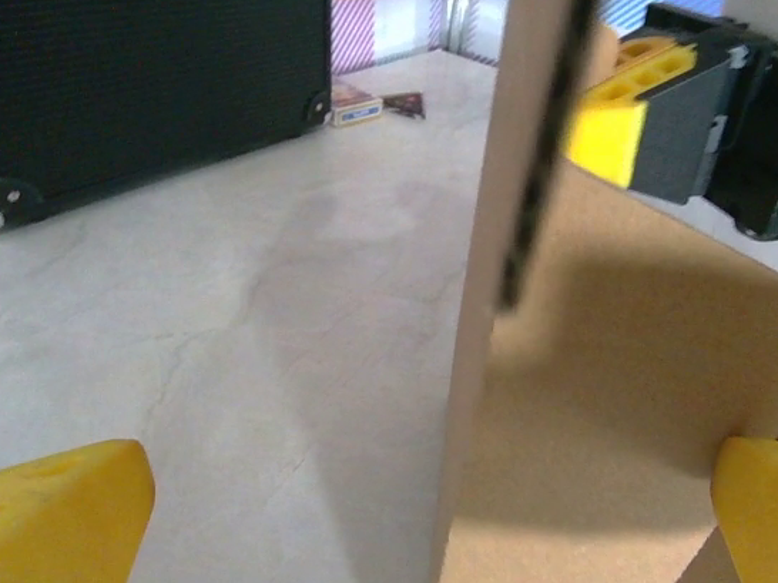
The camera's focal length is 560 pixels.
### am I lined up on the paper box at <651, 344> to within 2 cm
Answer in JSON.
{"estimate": false}

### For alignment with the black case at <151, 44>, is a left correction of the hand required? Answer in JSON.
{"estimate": true}

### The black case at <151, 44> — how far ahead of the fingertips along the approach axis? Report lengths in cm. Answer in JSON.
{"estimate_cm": 33.4}

